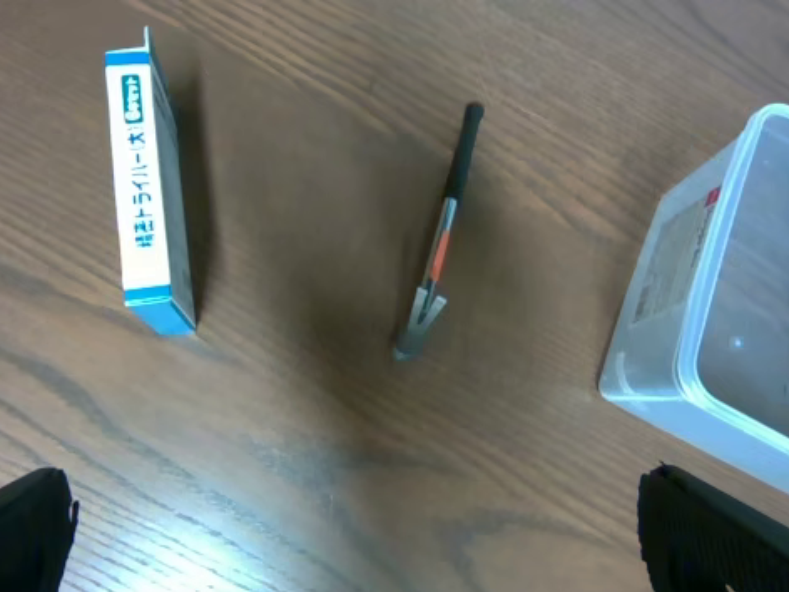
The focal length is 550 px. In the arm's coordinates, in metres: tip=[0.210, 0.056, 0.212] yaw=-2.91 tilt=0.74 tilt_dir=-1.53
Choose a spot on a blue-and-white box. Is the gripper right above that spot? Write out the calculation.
Blue-and-white box: pixel (156, 270)
Going straight down, the gripper lands at: (304, 463)
Gap right in the image ≈ -0.074 m
Gap up in the image ≈ 0.085 m
Image right, in the arm's axes = (cos(yaw), sin(yaw)) = (cos(-2.91), sin(-2.91)) = (-0.973, -0.230)
Image up, in the arm's axes = (-sin(yaw), cos(yaw)) = (0.230, -0.973)
Move = gap right * image right + gap up * image up = -0.074 * (-0.973, -0.230) + 0.085 * (0.230, -0.973) = (0.092, -0.066) m
New position = tip + move = (0.210, 0.056) + (0.092, -0.066) = (0.302, -0.010) m
Distance to move = sqrt(0.092^2 + (-0.066)^2) = 0.113 m
Lined up (within 0.02 m)? 0.113 >= 0.02, so no
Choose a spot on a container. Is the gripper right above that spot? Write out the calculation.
Container: pixel (746, 365)
Going straight down, the gripper lands at: (304, 463)
Gap right in the image ≈ 0.298 m
Gap up in the image ≈ 0.066 m
Image right, in the arm's axes = (cos(yaw), sin(yaw)) = (cos(-2.91), sin(-2.91)) = (-0.973, -0.230)
Image up, in the arm's axes = (-sin(yaw), cos(yaw)) = (0.230, -0.973)
Move = gap right * image right + gap up * image up = 0.298 * (-0.973, -0.230) + 0.066 * (0.230, -0.973) = (-0.275, -0.133) m
New position = tip + move = (0.210, 0.056) + (-0.275, -0.133) = (-0.065, -0.077) m
Distance to move = sqrt((-0.275)^2 + (-0.133)^2) = 0.305 m
Lined up (within 0.02 m)? 0.305 >= 0.02, so no
